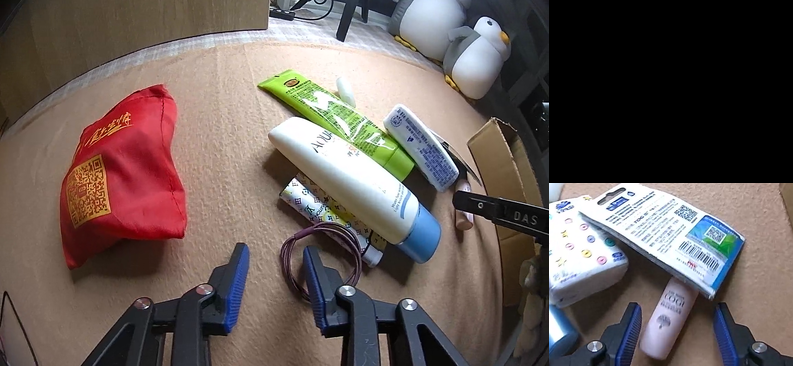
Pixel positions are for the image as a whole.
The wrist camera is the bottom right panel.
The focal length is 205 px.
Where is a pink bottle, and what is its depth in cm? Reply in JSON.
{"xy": [667, 320], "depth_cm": 11.5}
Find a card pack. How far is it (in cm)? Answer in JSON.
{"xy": [665, 231], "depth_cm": 12.5}
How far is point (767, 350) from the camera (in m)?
0.07
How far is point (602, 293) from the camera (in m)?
0.14
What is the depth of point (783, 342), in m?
0.12
